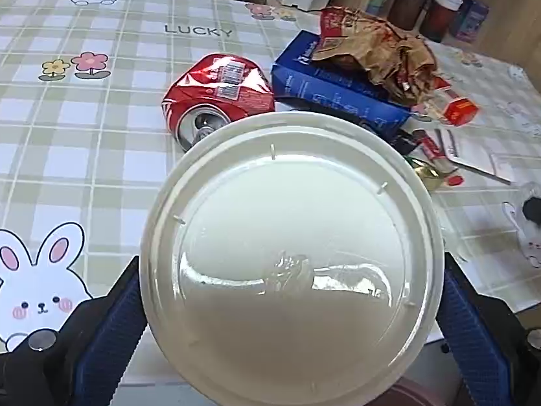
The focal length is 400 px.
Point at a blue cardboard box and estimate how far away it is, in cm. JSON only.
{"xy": [300, 77], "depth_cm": 40.3}
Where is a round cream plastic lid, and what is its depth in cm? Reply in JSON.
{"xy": [293, 244], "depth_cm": 12.3}
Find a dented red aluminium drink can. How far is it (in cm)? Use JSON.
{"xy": [225, 86], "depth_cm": 36.0}
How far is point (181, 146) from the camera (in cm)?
32.9
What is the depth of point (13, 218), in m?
0.232
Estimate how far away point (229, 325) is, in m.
0.111
